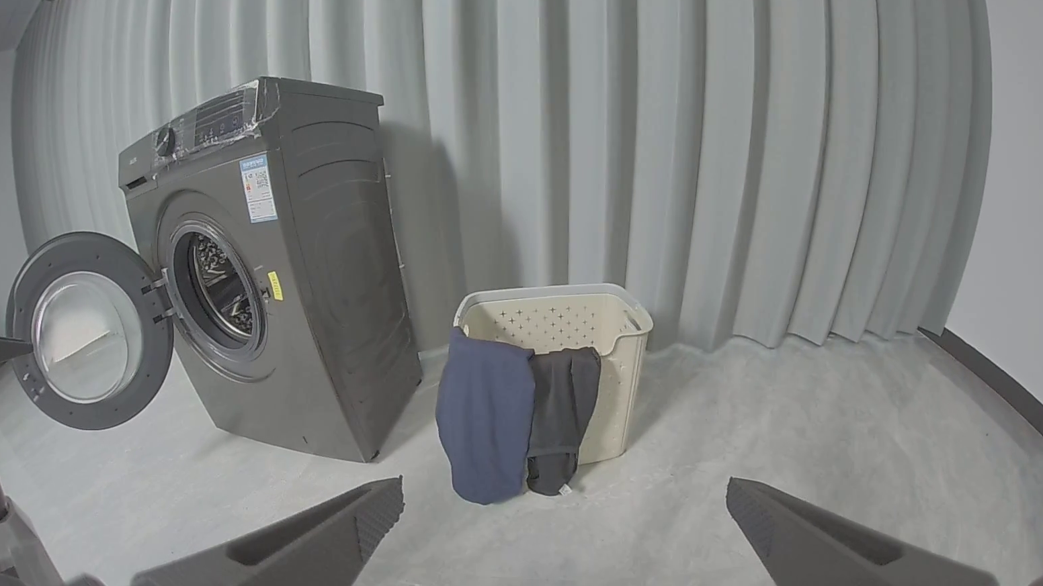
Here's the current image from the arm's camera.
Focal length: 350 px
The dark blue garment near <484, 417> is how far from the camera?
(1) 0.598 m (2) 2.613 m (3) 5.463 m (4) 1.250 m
(1) 0.598 m
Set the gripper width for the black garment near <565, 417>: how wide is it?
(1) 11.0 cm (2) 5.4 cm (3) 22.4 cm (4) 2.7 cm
(1) 11.0 cm
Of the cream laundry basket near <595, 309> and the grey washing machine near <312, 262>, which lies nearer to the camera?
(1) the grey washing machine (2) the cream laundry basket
(1) the grey washing machine
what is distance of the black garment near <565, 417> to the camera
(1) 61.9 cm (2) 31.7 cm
(1) 61.9 cm
